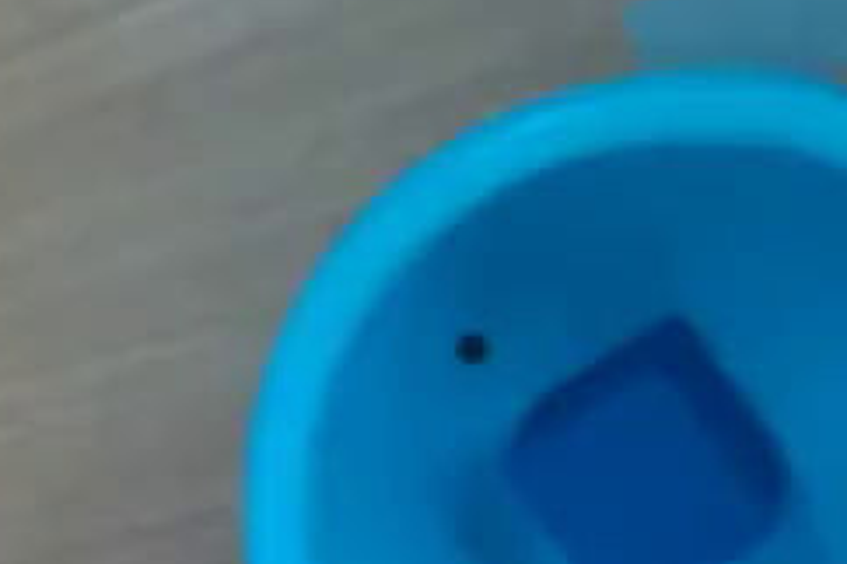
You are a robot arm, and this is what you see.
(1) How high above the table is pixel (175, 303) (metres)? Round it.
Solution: Approximately 0.00 metres.
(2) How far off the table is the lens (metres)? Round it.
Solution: Approximately 0.29 metres.
